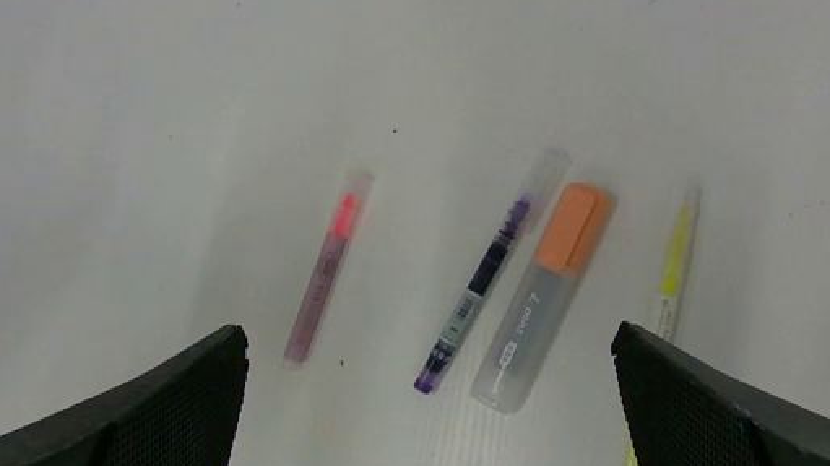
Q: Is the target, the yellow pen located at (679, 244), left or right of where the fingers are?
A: right
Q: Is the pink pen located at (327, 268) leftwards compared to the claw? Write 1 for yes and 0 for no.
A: 1
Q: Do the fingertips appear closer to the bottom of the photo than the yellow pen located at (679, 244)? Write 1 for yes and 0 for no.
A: 1
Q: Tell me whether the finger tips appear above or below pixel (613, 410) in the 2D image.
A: above
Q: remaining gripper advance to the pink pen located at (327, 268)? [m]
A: 0.153
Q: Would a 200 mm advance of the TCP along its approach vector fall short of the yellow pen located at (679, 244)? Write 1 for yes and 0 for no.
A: 0
